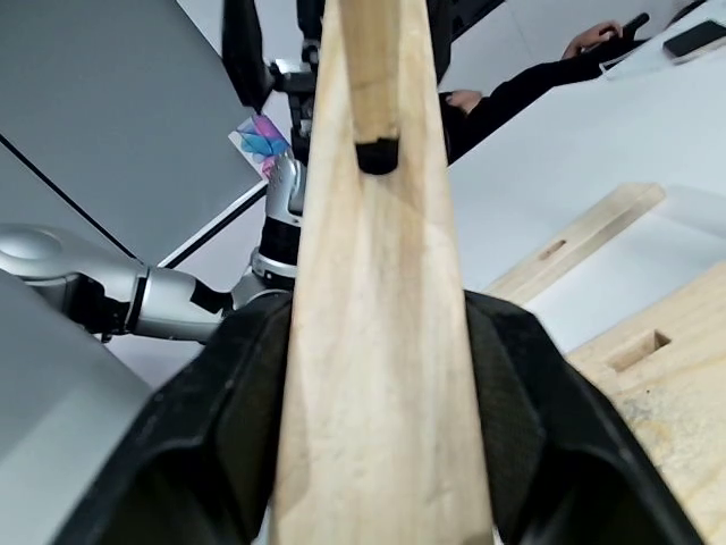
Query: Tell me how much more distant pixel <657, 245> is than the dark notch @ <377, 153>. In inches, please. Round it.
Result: 8
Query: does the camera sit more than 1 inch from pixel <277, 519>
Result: Yes.
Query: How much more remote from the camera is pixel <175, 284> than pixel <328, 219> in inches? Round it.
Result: 10
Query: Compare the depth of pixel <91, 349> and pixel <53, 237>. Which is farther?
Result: pixel <53, 237>
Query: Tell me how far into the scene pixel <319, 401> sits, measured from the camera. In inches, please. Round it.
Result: 3
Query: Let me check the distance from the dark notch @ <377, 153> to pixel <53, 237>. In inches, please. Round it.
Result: 14
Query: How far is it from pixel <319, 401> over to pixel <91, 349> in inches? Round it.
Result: 10
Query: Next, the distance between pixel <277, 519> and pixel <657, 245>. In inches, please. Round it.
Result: 14
